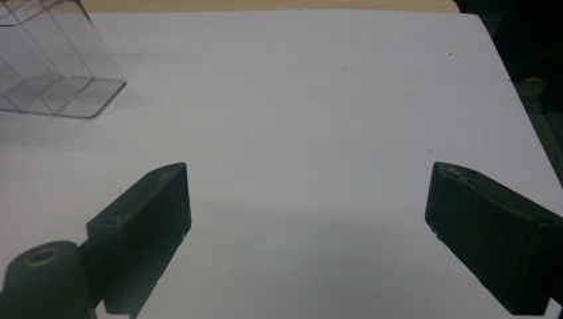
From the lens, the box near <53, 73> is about 24.4 centimeters away.
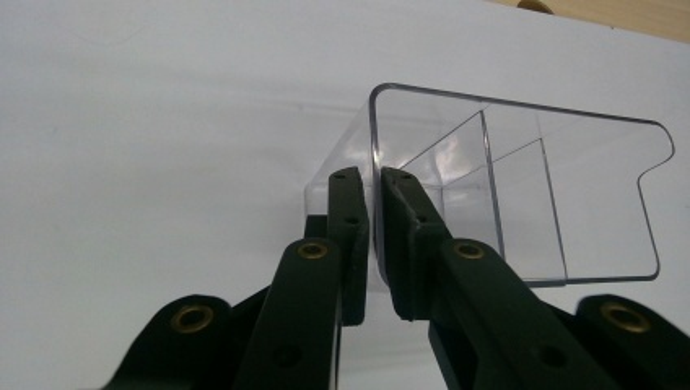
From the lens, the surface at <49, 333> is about 14.9 centimeters away.
